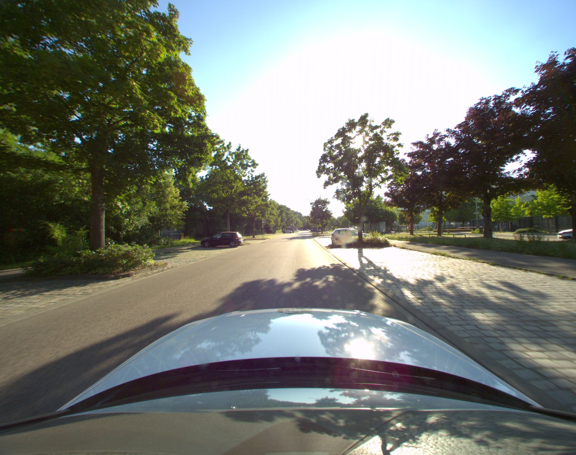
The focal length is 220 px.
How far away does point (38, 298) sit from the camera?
5.58 metres

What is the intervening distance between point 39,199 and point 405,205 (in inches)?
1401

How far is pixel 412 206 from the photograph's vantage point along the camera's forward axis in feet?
97.7

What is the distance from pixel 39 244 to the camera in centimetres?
1218

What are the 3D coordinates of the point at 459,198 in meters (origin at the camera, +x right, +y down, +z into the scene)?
(18.88, -3.10, 24.32)

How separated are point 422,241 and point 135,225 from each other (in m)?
23.6

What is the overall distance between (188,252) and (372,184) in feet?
52.2

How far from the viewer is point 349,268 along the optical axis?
8.34 metres

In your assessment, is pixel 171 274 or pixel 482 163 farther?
pixel 482 163

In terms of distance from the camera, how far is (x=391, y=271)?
739 centimetres

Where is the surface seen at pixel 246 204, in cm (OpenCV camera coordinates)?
(-504, -231, 2365)

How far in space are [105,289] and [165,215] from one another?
19235mm

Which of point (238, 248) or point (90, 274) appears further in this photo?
point (238, 248)

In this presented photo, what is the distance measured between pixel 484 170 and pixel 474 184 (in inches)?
88.2

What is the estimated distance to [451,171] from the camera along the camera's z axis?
739 inches

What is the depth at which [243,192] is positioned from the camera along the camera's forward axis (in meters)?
23.7

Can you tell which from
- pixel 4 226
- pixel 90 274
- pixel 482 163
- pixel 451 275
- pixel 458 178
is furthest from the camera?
pixel 458 178

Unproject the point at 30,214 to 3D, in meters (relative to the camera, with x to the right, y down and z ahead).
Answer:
(-14.76, -0.67, 12.15)

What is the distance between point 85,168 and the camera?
28.5 feet

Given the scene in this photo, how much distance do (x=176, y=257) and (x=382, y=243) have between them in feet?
48.3

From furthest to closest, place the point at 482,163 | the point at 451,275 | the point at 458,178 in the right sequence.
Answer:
the point at 458,178 → the point at 482,163 → the point at 451,275

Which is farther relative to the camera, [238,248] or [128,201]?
[238,248]

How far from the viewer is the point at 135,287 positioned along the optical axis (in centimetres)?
646
